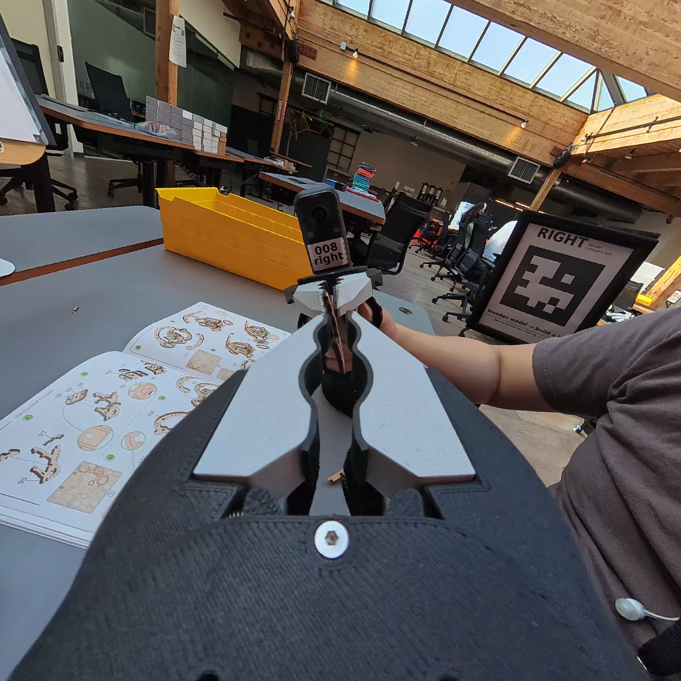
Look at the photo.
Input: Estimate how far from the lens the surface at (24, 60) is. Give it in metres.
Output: 2.149 metres
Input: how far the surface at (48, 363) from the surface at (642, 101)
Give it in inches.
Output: 304.3 inches
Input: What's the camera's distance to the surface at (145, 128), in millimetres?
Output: 2217 millimetres
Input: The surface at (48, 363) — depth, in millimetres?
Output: 254 millimetres
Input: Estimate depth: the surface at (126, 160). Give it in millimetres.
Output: 4835 millimetres
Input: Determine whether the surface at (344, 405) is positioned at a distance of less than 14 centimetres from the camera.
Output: No
